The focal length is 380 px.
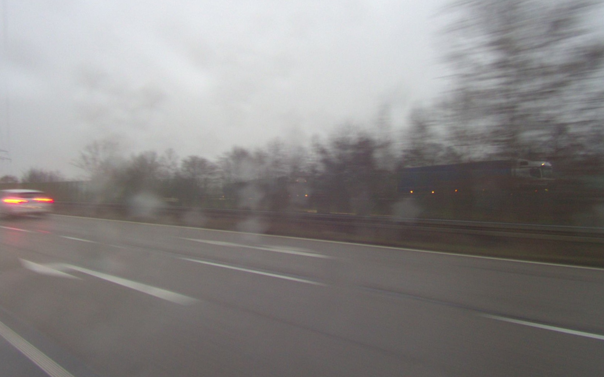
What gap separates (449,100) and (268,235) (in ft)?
59.9

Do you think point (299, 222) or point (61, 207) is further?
point (61, 207)

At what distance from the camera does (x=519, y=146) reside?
13.7m

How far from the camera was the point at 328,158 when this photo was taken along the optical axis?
47.1 m

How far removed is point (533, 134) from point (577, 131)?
124 centimetres

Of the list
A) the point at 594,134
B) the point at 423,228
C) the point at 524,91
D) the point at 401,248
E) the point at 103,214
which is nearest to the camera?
the point at 401,248

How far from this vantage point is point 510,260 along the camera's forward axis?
800 centimetres

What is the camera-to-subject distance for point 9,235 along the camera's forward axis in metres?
12.1

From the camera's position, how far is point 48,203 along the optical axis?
54.6 ft

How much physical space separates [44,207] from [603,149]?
21421 millimetres

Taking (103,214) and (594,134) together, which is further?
(103,214)

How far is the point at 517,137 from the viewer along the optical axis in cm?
1336

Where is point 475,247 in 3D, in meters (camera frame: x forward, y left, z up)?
(9.13, -3.95, -1.33)

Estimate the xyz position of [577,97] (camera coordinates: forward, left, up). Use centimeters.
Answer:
(1410, -960, 310)

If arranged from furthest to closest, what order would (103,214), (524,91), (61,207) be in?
(103,214) → (61,207) → (524,91)

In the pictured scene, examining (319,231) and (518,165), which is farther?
(518,165)

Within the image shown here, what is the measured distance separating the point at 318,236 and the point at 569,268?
568 centimetres

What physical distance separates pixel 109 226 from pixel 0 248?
5.68 m

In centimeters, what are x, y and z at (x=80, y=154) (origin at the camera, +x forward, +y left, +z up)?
(5694, 3446, 519)

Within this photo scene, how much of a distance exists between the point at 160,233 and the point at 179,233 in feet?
2.13

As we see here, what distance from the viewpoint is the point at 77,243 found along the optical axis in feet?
32.5

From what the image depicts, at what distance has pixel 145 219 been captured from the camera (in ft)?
57.4

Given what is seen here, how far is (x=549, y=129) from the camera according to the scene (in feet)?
47.1
